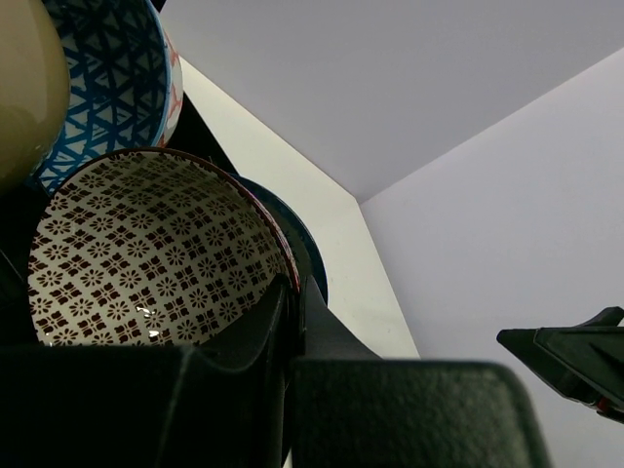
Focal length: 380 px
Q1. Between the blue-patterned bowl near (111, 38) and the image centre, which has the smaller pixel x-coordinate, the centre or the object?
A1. the object

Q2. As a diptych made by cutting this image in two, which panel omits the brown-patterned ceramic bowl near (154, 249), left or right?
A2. right

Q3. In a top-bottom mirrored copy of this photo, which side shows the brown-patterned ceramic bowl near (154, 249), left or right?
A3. left

